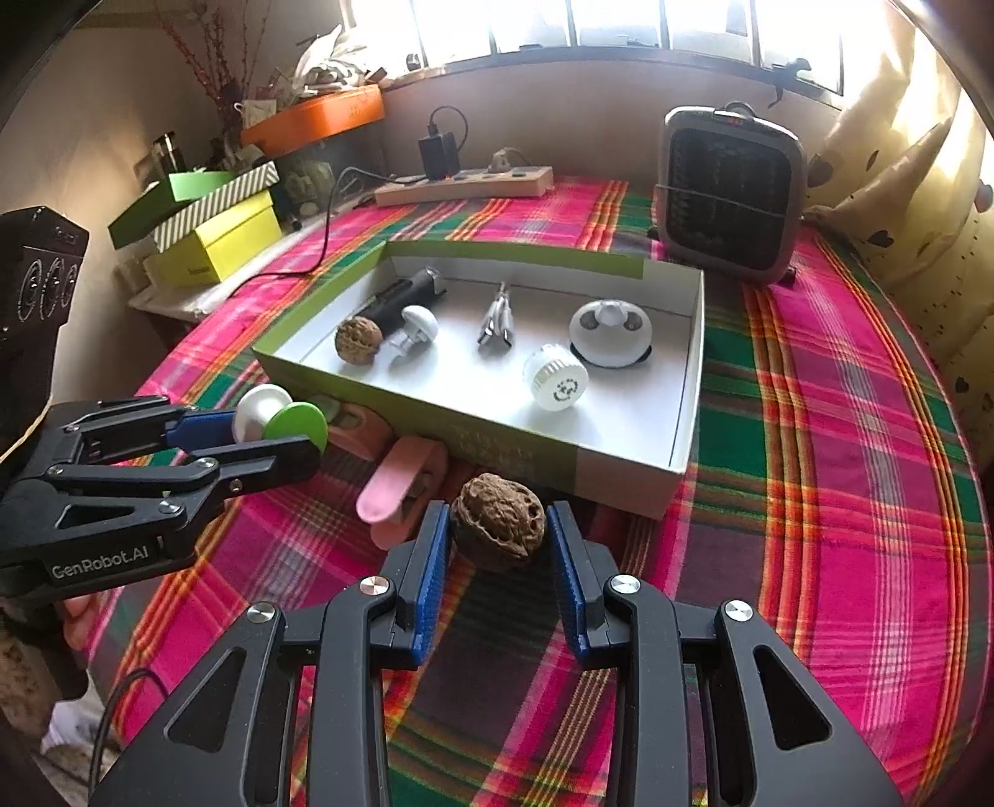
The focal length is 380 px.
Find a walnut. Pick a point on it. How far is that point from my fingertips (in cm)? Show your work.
Where the fingertips would meet: pixel (497, 522), depth ≈ 12.9 cm
Walnut: pixel (498, 519), depth ≈ 10.4 cm
Forward = object depth - fingertip depth = 10.4 - 12.9 = -2.5 cm
Right of the fingertips ≈ 0.0 cm
Down from the fingertips ≈ -0.8 cm
Distance = sqrt(forward^2 + right^2 + down^2) = sqrt((-2.5)^2 + 0.0^2 + (-0.8)^2) = 2.6 cm
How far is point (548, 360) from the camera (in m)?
0.166
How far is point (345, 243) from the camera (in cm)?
40.4
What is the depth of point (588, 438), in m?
0.169
